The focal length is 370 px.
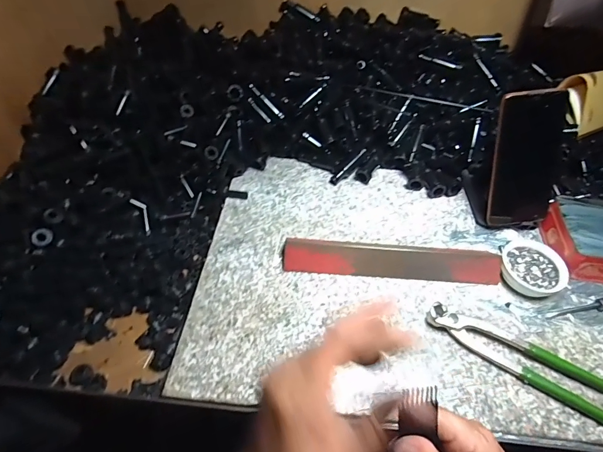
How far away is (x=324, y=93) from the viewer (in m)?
0.559

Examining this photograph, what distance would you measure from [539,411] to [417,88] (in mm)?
455

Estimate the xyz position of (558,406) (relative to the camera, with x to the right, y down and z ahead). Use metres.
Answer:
(0.255, 0.179, 0.357)

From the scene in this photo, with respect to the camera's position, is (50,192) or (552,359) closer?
(552,359)

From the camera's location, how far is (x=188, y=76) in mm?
596

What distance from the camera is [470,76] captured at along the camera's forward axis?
57.8 centimetres

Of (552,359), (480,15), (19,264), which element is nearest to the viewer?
(552,359)

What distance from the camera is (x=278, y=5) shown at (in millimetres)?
643

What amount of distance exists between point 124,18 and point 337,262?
1.970 feet

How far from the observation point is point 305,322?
41.0 cm

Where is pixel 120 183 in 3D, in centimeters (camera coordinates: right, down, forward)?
(-23.8, -5.6, 49.9)

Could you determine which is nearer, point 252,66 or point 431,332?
point 431,332

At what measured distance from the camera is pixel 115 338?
41.8 cm

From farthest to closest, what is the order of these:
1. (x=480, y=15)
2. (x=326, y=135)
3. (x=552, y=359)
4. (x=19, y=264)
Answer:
(x=480, y=15) → (x=326, y=135) → (x=19, y=264) → (x=552, y=359)

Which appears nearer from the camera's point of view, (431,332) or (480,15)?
(431,332)

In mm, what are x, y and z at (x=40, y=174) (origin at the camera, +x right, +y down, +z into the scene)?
(-311, -61, 456)

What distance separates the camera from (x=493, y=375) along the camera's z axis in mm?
376

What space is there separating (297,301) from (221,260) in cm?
10.8

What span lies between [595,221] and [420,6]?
16.99 inches

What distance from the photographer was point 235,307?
1.366 feet

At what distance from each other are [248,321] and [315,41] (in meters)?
0.456

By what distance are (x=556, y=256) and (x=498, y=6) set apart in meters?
0.433

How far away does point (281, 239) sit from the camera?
1.570 ft
